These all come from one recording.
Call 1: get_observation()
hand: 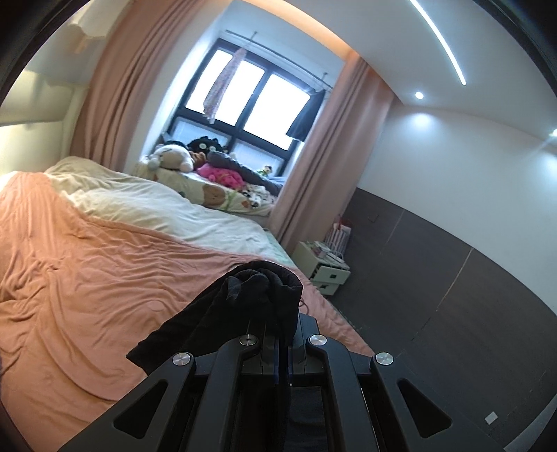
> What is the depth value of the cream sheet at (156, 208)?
0.94 meters
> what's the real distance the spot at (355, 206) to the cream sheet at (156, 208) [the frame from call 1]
1.75 meters
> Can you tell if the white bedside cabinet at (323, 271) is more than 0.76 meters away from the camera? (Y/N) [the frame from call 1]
Y
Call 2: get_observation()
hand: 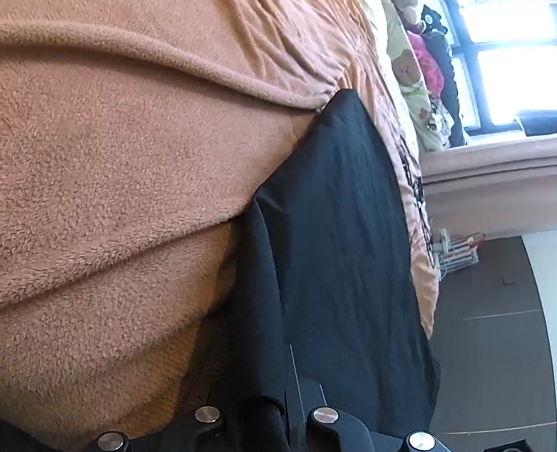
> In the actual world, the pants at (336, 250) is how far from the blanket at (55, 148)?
0.16 meters
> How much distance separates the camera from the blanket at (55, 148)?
0.07 meters
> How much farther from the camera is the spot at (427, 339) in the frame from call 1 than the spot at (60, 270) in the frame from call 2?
1.11 meters
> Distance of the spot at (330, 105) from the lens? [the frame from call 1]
1.46 meters
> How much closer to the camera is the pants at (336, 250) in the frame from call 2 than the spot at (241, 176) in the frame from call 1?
1.59 meters
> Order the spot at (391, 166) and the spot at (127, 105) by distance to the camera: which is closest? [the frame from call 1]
The spot at (127, 105)
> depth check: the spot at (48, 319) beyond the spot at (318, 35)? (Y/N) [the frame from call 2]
N
